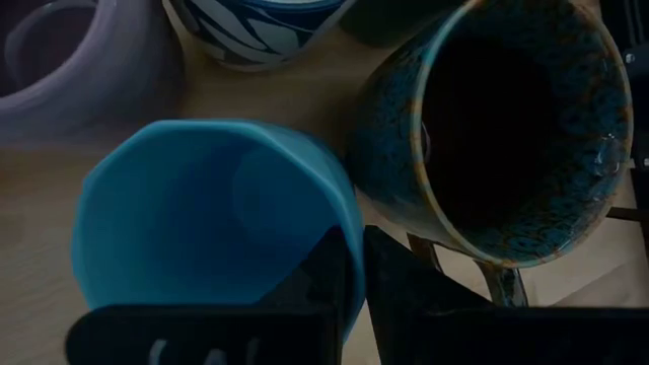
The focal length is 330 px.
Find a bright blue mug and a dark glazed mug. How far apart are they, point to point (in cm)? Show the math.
Bright blue mug: pixel (217, 197), depth ≈ 16.1 cm
Dark glazed mug: pixel (490, 141), depth ≈ 19.2 cm
Gap across the image ≈ 15.3 cm
Depth gap = 19.2 − 16.1 = 3.1 cm
Total distance = √(gap across the image² + depth gap²) = √(15.3² + 3.1²) = 15.6 cm
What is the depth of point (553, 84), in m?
0.151
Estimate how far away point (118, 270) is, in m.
0.108
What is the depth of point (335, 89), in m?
0.210
